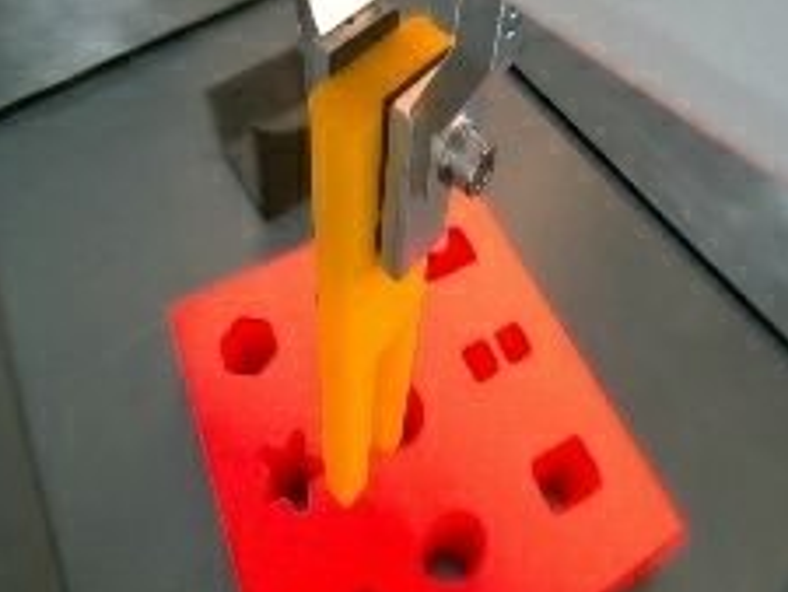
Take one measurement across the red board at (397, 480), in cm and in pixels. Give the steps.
True size ~ 22.6 cm
Opposite edges: (233, 552), (599, 392)
Apparent size = sqrt((599 - 233)**2 + (552 - 392)**2) = 399 px
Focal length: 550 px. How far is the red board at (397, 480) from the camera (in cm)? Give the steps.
Depth = focal length * true size / apparent size = 550 * 22.6 / 399 = 31.2 cm
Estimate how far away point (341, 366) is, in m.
0.172
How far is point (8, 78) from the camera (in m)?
0.513
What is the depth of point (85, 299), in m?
0.423
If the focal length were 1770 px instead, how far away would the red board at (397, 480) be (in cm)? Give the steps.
Depth = focal length * true size / apparent size = 1770 * 22.6 / 399 = 100.3 cm
